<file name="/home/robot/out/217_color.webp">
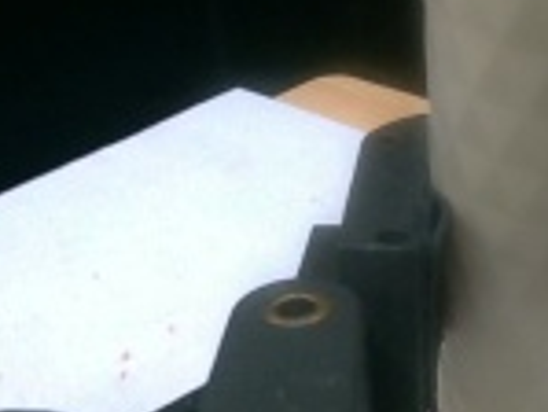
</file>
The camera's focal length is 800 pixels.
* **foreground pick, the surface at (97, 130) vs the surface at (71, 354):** surface at (71, 354)
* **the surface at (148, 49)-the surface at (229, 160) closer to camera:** surface at (229, 160)
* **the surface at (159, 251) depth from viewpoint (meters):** 0.45
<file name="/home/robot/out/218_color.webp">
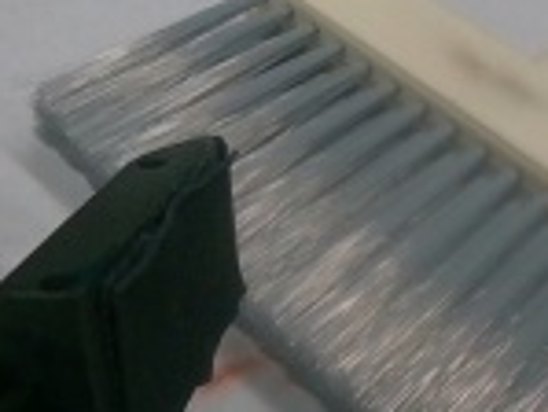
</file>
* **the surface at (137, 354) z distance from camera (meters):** 0.08
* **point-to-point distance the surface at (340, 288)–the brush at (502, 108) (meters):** 0.06
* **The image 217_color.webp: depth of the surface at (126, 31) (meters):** 1.34
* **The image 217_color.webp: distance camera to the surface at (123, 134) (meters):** 1.39
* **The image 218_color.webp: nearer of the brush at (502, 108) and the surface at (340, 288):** surface at (340, 288)
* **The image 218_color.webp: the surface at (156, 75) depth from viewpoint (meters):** 0.20
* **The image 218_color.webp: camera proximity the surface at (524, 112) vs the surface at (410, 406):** surface at (410, 406)
